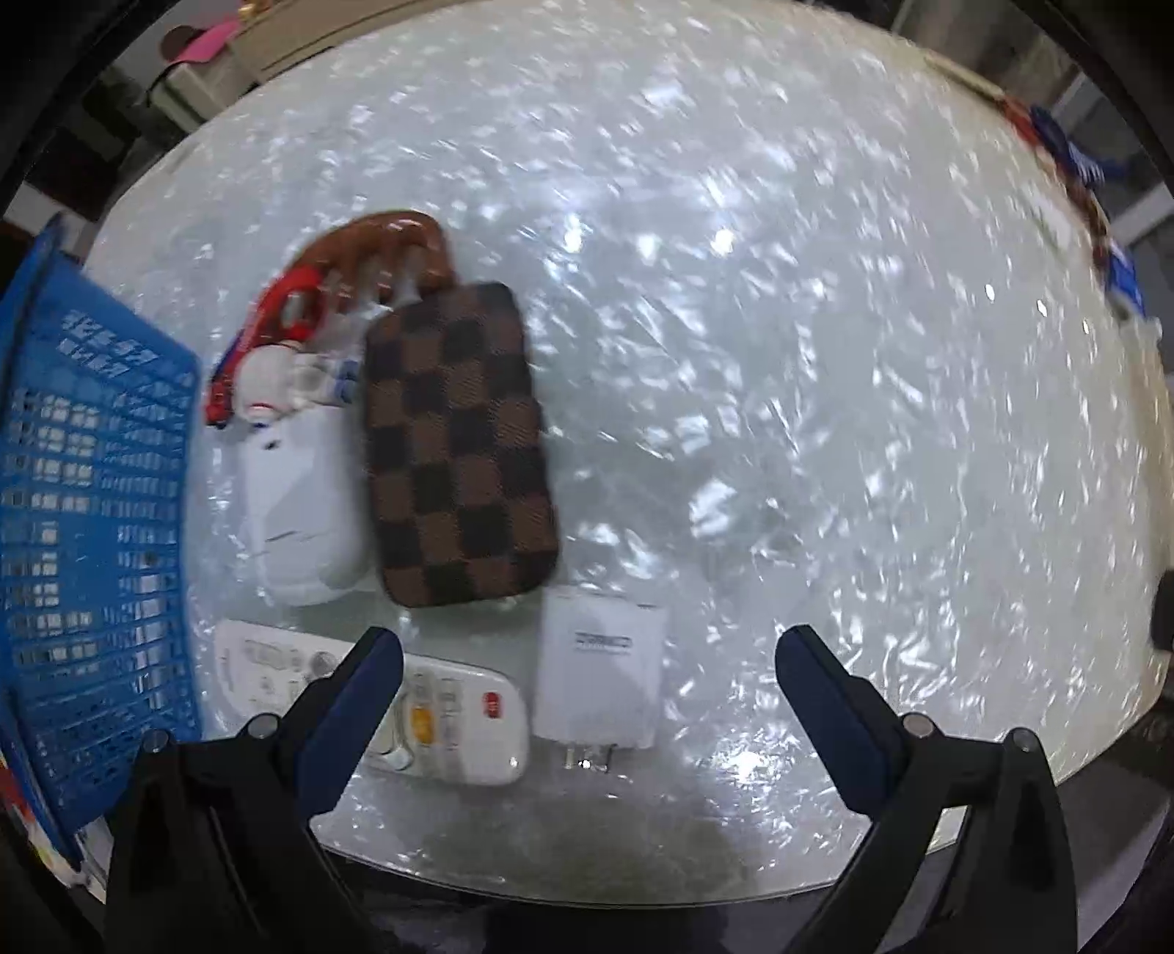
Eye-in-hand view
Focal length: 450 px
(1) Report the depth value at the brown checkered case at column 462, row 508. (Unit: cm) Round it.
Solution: 13cm
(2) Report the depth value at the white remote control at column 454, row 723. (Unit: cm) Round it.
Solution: 13cm
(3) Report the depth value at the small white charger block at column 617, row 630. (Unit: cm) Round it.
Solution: 15cm
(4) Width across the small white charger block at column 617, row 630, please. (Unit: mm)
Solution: 41mm
